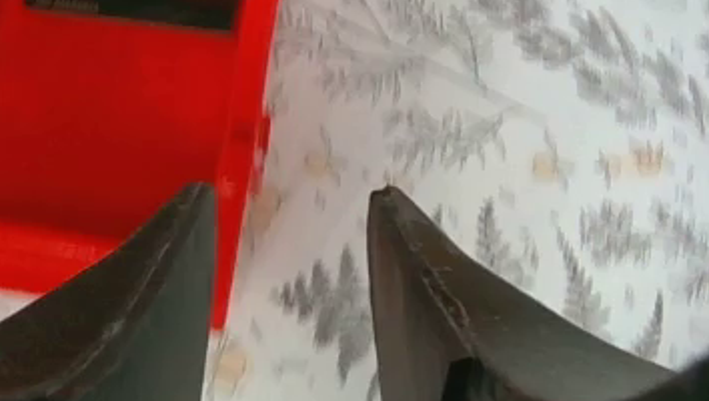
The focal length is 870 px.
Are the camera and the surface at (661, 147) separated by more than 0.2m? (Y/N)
Y
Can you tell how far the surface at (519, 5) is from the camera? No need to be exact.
approx. 0.36m
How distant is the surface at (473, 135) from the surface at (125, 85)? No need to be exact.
approx. 0.14m
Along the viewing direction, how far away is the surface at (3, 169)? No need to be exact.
approx. 0.32m
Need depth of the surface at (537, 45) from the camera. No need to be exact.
approx. 0.35m
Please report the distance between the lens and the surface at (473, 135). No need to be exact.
approx. 0.34m
